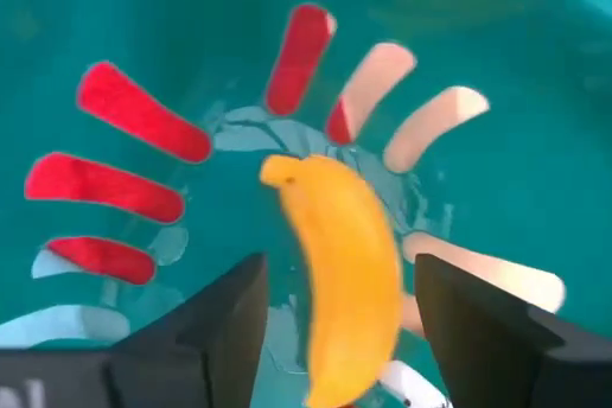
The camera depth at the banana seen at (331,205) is 12.7 centimetres.
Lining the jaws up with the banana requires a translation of 0.0 centimetres left and 1.3 centimetres up.
